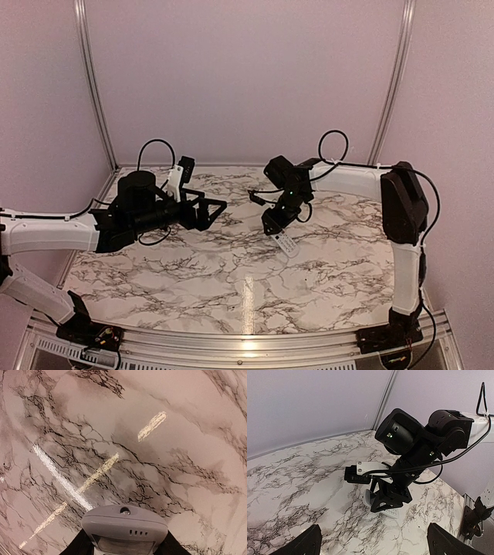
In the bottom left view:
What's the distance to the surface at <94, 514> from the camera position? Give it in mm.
about 63 mm

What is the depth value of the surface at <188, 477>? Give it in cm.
about 13.0 cm

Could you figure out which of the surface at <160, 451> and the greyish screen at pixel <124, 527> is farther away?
the surface at <160, 451>

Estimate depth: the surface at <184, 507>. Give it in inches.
about 5.3 in

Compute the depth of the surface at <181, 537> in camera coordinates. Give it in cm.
about 14.1 cm

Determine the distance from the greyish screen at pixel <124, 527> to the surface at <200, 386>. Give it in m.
about 0.155 m

